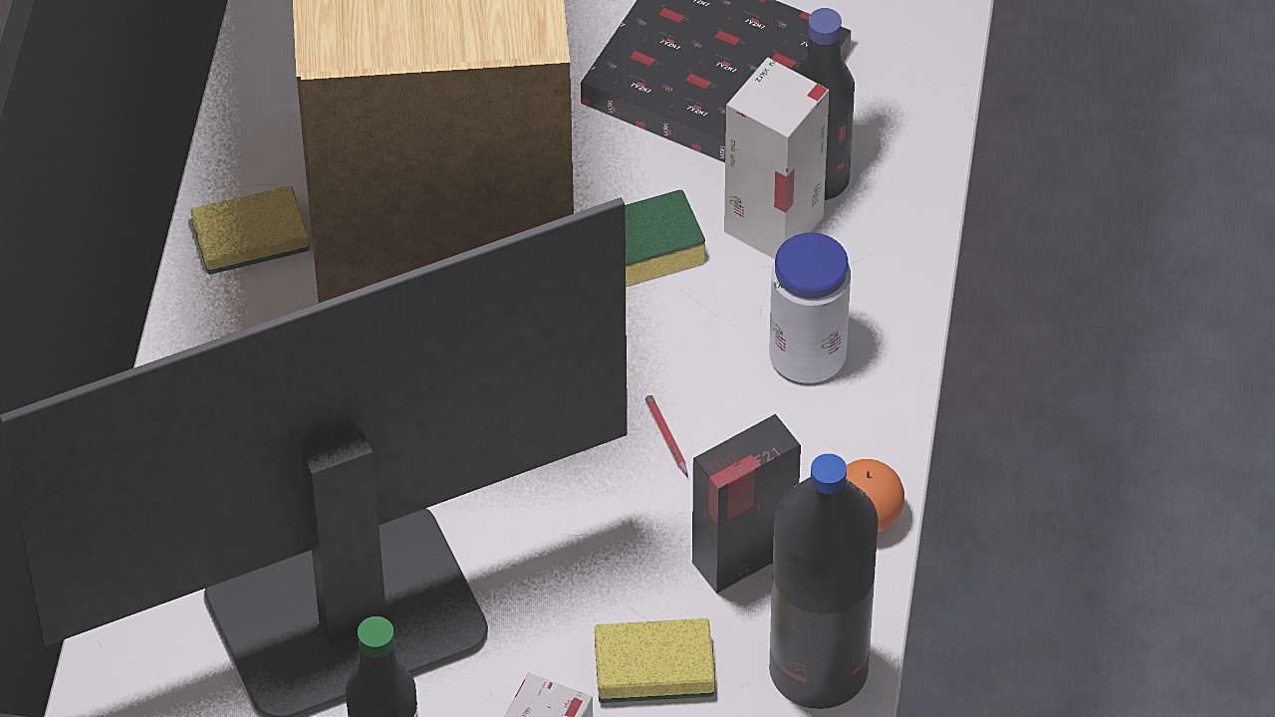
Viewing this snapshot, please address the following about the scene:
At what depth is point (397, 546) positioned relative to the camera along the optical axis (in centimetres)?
435.0

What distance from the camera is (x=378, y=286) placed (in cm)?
395.6

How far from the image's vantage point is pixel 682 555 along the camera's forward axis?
4355mm

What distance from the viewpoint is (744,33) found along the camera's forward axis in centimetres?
466.3

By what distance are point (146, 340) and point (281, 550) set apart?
386mm

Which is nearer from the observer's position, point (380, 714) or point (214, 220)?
point (380, 714)

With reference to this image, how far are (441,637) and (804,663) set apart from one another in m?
0.33

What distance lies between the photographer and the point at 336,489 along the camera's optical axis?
4103 millimetres

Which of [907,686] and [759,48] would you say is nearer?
[759,48]

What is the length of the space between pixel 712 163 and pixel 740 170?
142 mm

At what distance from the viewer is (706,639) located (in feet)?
14.01

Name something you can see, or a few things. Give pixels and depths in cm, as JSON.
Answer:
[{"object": "box", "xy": [775, 157], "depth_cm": 442.4}, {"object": "sponge", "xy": [653, 660], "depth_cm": 425.8}]

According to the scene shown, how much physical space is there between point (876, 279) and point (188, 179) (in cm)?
66.0

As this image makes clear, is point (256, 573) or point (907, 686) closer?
point (256, 573)

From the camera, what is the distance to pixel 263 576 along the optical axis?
4.33 meters

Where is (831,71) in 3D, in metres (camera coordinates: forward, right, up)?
(4.453, 0.178, 0.264)

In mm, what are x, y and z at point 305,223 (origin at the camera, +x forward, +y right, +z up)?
(4574, -313, 127)

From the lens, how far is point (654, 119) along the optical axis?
4616mm
